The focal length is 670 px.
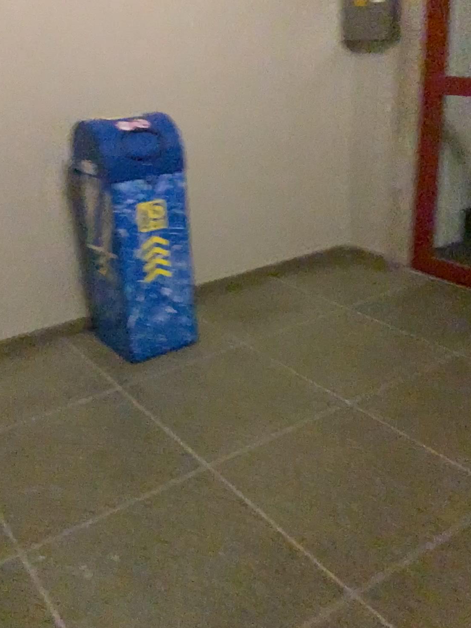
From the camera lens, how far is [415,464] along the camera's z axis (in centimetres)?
232

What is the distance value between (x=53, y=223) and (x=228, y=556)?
1936mm

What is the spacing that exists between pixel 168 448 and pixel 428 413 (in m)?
1.01

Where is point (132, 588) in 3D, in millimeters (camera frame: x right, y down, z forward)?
(-285, 763, 1875)

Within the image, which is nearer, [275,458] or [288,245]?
[275,458]

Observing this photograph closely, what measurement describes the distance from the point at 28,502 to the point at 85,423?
1.58 ft

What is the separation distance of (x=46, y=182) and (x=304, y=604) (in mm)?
2256

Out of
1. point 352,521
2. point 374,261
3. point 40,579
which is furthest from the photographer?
point 374,261

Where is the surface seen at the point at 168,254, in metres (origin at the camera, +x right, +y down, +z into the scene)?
(-0.31, -0.27, 3.11)

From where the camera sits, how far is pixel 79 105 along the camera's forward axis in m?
3.15

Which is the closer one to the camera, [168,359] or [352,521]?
[352,521]

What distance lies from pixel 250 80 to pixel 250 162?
0.44 m

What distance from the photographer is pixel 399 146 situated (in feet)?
13.1

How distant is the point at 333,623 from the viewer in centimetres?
172

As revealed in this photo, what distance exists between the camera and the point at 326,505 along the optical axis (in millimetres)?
2149

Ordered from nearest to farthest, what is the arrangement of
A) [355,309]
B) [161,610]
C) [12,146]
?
1. [161,610]
2. [12,146]
3. [355,309]

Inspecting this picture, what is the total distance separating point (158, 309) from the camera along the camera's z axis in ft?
10.4

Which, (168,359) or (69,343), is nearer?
(168,359)

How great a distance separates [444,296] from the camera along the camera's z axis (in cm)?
367

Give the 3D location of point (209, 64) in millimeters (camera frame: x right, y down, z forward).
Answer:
(-136, -1289, 3467)

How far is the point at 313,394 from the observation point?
2.79 metres

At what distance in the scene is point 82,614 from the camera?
5.92 feet

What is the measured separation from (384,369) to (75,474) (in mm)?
1380
